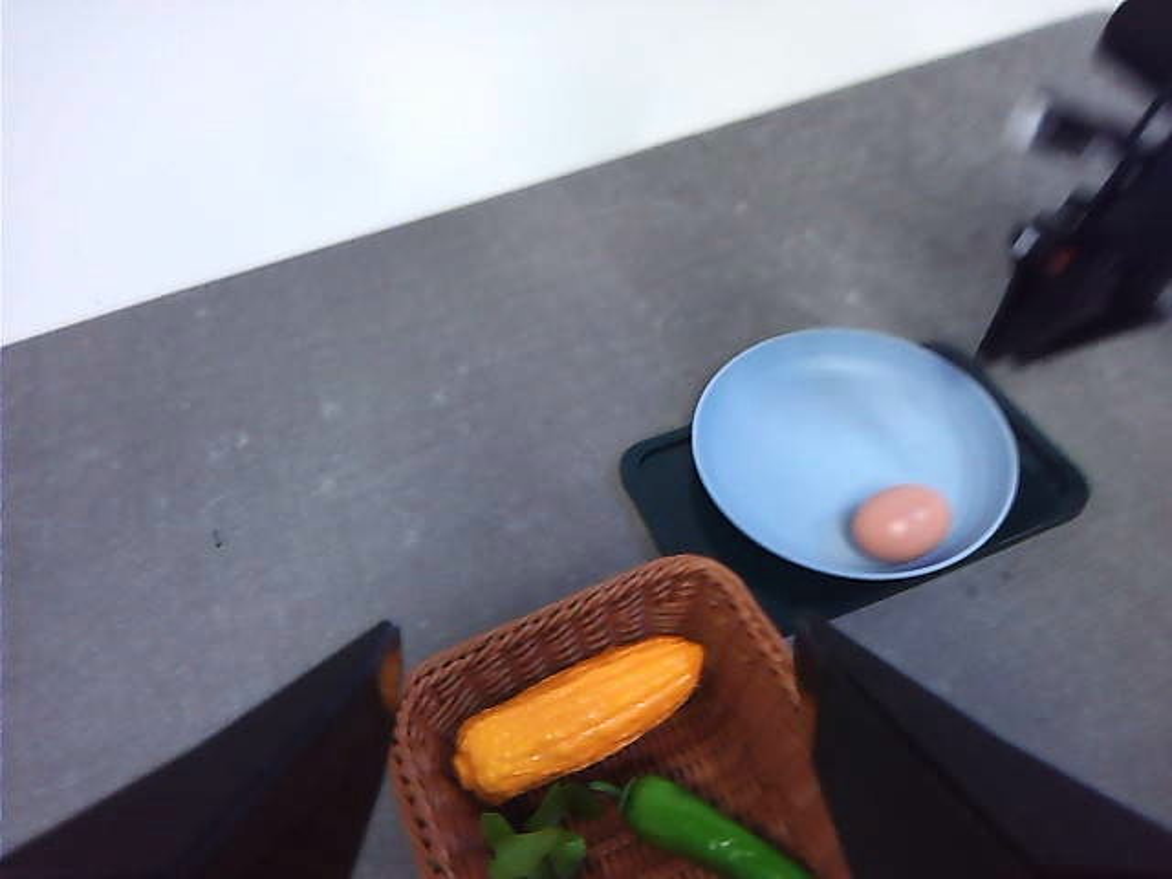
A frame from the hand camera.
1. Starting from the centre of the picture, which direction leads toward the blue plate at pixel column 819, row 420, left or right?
right
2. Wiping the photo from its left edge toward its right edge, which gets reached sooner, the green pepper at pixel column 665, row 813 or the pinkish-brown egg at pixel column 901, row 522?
the green pepper
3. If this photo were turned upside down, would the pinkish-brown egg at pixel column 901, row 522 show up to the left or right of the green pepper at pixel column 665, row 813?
left
